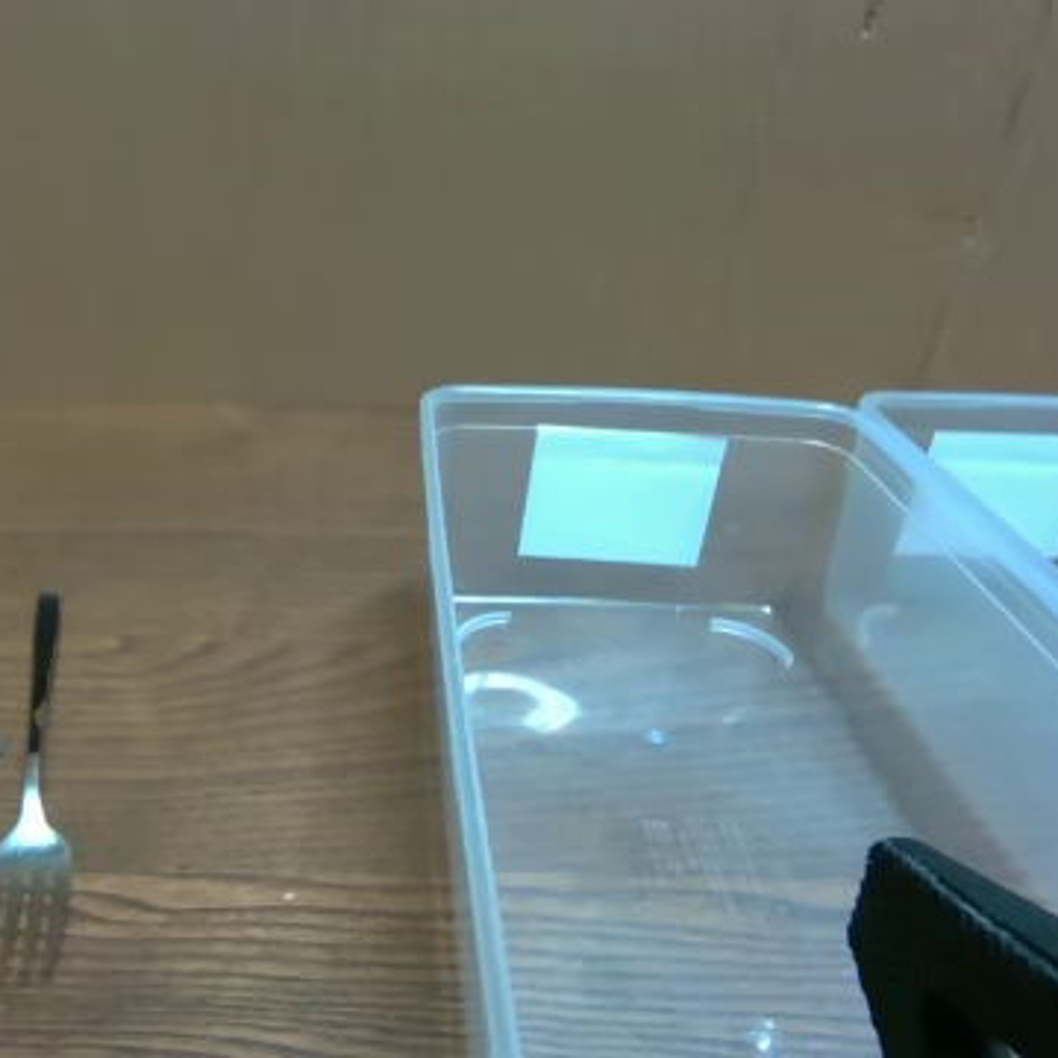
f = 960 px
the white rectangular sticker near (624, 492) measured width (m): 0.081
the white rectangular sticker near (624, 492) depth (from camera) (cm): 40.9
